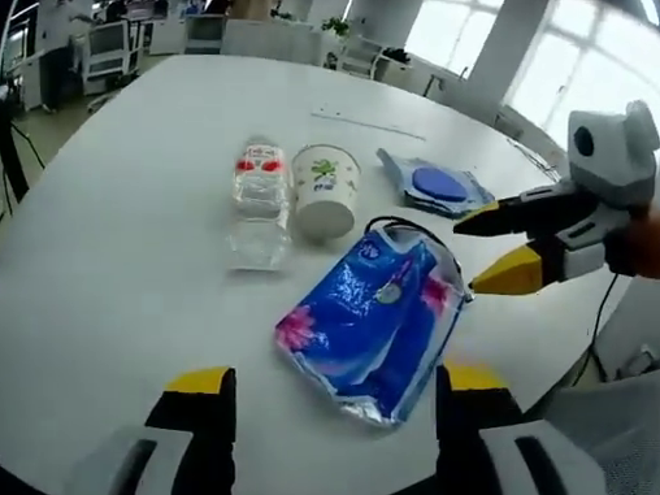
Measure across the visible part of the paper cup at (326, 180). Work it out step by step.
Actual span ≈ 9.9 cm
Edge pixels: (326, 144), (326, 241)
Span in pixels = 241 − 144 = 97 px
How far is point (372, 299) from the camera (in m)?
0.198
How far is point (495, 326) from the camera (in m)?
0.256
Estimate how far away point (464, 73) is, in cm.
259.6
